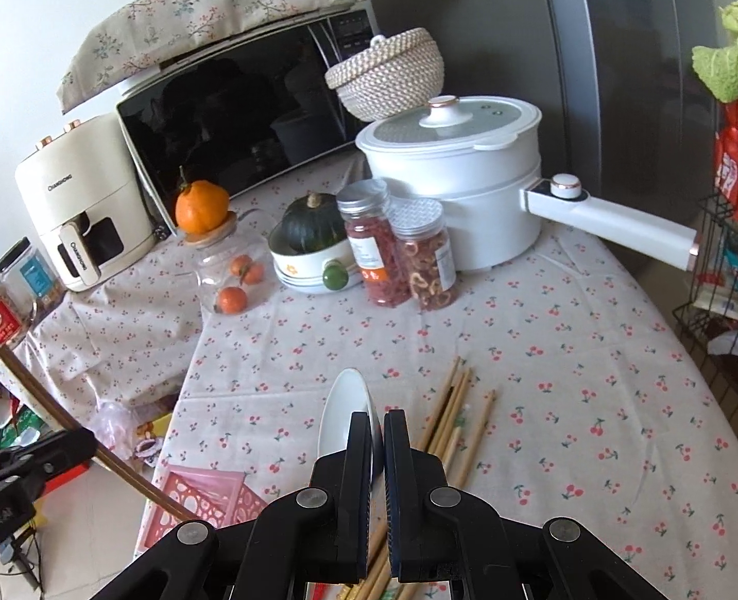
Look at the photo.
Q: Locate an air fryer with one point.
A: <85, 203>
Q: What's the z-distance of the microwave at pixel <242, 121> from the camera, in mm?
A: 559 mm
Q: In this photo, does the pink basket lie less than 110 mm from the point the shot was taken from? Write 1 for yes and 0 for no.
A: 0
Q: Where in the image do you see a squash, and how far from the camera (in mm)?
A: <311, 225>, 497 mm
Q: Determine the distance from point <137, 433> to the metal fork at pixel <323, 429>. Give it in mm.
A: Not in frame
